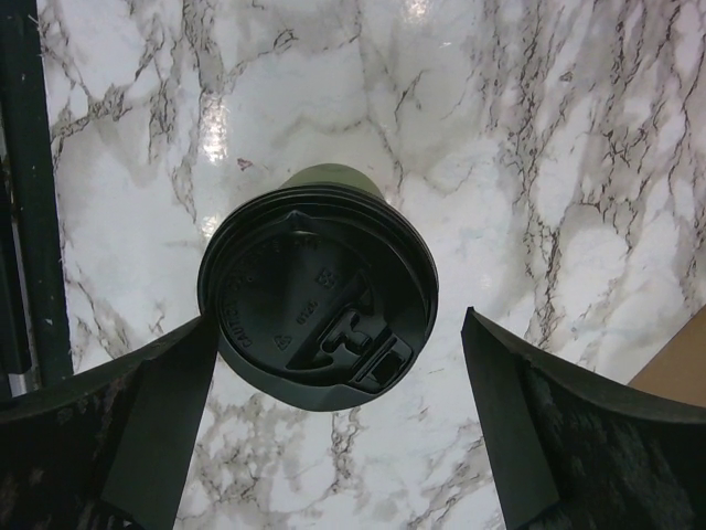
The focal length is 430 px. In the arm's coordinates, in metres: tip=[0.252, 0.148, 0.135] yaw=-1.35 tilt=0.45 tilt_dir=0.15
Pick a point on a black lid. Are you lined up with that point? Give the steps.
Black lid: pixel (317, 278)
Going straight down, the gripper lands at: (338, 318)
Gap right in the picture ≈ -0.007 m
Gap up in the picture ≈ 0.015 m
Picture right, in the arm's axes = (cos(yaw), sin(yaw)) = (cos(-1.35), sin(-1.35)) = (0.219, -0.976)
Picture up, in the arm's axes = (-sin(yaw), cos(yaw)) = (0.976, 0.219)
Move = gap right × picture right + gap up × picture up = -0.007 × (0.219, -0.976) + 0.015 × (0.976, 0.219) = (0.013, 0.010) m
Goal = tip + move = (0.252, 0.148) + (0.013, 0.010) = (0.265, 0.158) m
Distance to move = √(0.013² + 0.010²) = 0.016 m
Lined up (within 0.02 m)? 0.016 < 0.02, so yes
